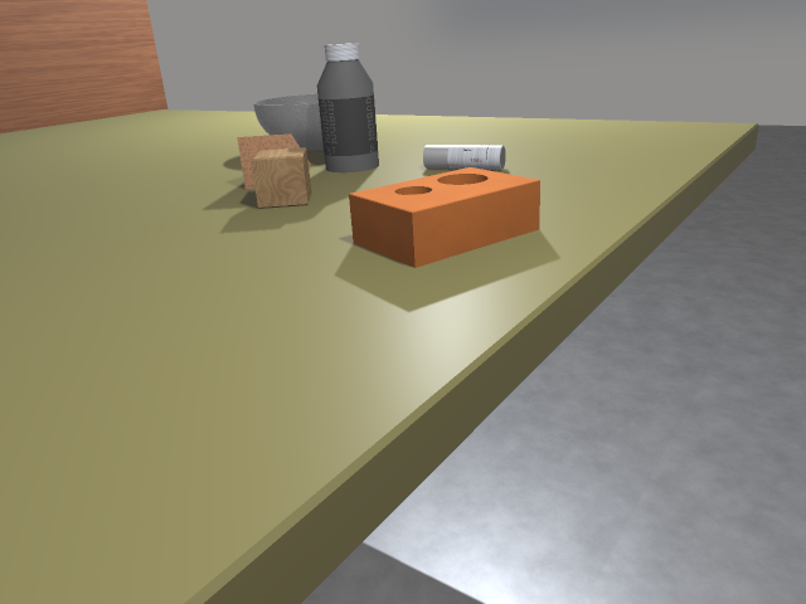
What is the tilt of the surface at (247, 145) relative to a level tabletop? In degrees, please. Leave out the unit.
90
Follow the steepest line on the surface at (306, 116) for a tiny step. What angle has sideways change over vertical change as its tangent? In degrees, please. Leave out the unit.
10
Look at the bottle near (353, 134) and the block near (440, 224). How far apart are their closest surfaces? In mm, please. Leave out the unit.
182
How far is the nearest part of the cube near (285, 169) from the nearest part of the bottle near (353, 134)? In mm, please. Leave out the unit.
81
